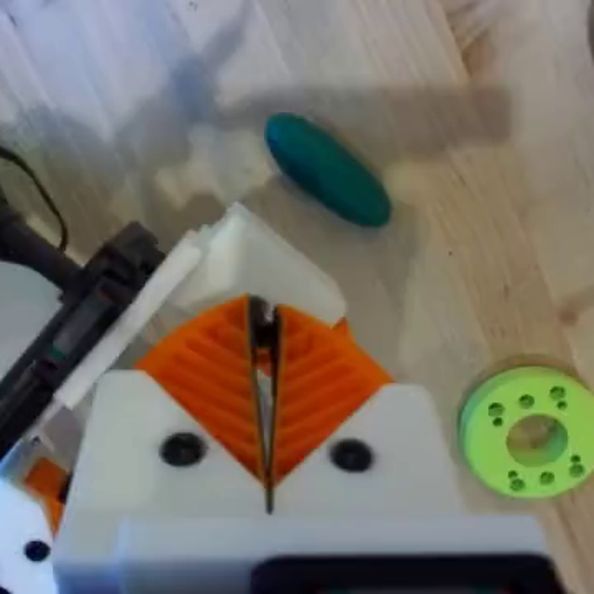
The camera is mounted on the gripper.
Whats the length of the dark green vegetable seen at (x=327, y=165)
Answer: Roughly 91 mm.
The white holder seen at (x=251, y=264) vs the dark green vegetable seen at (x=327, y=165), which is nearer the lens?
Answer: That's the white holder.
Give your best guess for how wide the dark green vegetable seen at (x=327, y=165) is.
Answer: 34 mm
